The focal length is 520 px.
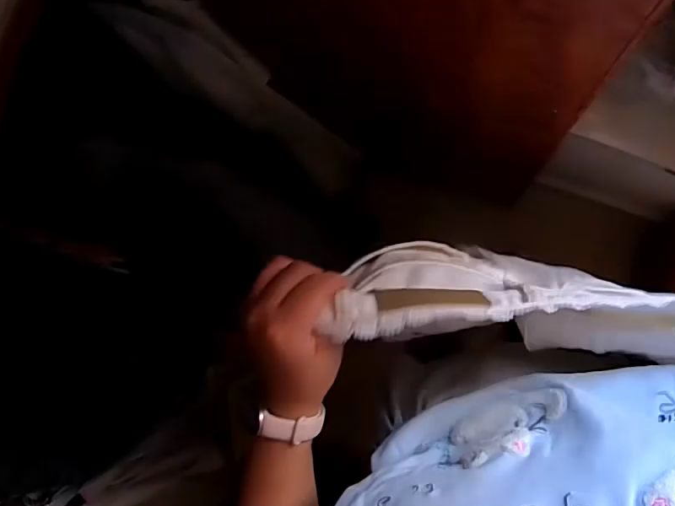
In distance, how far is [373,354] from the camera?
0.614 m

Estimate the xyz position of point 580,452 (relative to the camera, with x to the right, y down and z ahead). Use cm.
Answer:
(13.5, 11.5, 25.5)

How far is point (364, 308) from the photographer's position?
319 millimetres

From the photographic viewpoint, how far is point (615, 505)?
204 mm

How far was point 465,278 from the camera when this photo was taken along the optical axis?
38.5 cm

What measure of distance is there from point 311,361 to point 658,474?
0.716 ft

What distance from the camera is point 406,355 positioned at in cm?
60.0

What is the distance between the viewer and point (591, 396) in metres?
0.306

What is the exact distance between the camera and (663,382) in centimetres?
30.7

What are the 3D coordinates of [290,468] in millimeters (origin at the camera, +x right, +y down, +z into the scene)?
(-40, 151, 349)

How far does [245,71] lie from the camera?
2.062 feet

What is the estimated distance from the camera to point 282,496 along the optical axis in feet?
1.156

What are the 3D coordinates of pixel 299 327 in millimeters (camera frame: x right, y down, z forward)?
(-24, 45, 318)
